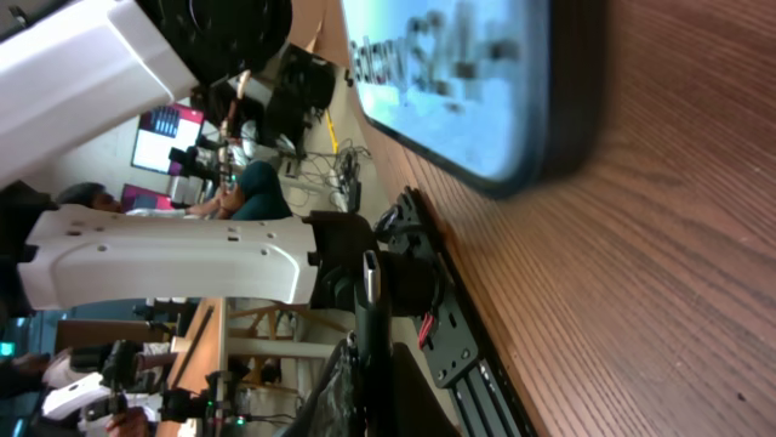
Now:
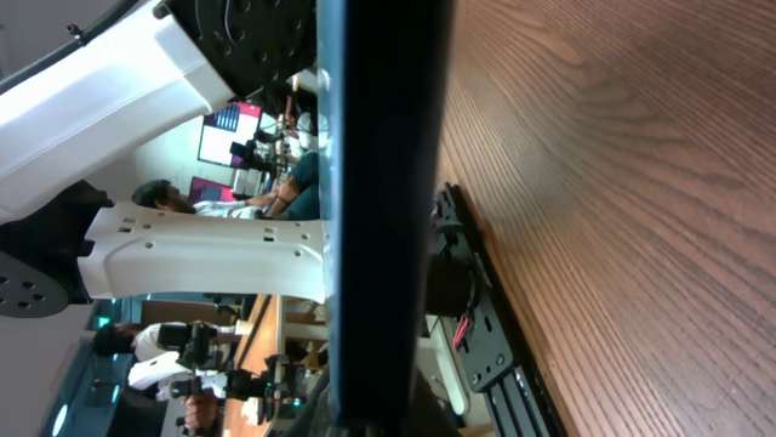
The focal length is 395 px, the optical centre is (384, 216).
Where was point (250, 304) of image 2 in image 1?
[187, 320]
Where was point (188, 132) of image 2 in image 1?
[121, 137]
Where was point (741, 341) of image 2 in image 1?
[683, 320]
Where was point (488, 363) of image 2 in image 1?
[453, 358]
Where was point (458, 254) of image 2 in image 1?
[421, 254]
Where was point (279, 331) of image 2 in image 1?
[222, 347]
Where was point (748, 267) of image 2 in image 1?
[687, 254]
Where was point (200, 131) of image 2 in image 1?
[135, 136]
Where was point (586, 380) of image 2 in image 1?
[547, 368]
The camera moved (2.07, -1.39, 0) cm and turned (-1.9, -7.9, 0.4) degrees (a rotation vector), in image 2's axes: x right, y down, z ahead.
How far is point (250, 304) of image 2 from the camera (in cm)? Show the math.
Same point in image 1: (187, 320)
Lens distortion: small
Corrected for the turn = (187, 320) rotated by (1.9, 7.9, -0.4) degrees = (253, 302)
Parallax in x = 253 - 250 = 3 px, too small to triangulate
Estimated depth ≈ 248.0 cm
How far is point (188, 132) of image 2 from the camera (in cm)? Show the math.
Same point in image 1: (121, 137)
Lens distortion: small
Corrected for the turn = (121, 137) rotated by (1.9, 7.9, -0.4) degrees = (191, 131)
Parallax in x = 191 - 188 = 3 px, too small to triangulate
Estimated depth ≈ 358.2 cm
